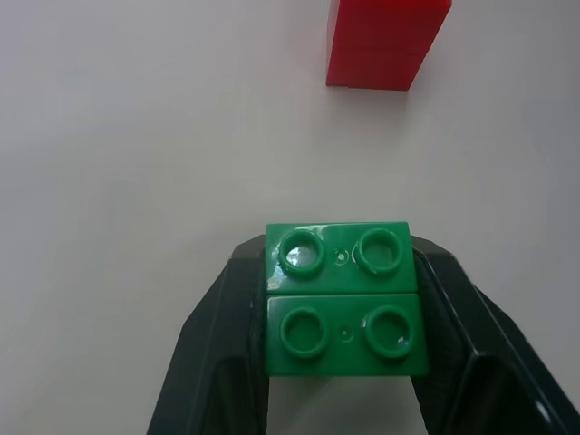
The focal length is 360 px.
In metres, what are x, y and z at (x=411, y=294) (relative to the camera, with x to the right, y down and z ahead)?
(0.025, 0.016, 0.074)

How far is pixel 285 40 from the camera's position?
0.460 feet

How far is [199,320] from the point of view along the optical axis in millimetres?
64

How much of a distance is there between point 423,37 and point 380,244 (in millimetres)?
74

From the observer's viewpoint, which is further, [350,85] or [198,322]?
[350,85]

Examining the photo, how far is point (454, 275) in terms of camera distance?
71 mm

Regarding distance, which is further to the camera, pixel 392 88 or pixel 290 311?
pixel 392 88

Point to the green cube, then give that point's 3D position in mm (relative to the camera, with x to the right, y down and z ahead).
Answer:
[344, 298], at (11, 17, 75)

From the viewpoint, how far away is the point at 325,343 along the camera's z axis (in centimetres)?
6.9

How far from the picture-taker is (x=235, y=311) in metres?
0.064

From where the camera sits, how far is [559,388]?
0.056 m

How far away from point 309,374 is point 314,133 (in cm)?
8.4

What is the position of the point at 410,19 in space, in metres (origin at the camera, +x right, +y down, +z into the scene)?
(0.036, -0.060, 0.106)

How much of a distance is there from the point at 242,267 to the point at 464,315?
43mm

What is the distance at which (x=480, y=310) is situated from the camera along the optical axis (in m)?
0.063

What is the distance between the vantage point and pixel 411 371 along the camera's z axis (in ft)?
0.225

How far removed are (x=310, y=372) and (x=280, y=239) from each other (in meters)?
0.029

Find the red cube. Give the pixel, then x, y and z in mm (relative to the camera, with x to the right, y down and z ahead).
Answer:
(389, 43), at (32, -58, 116)
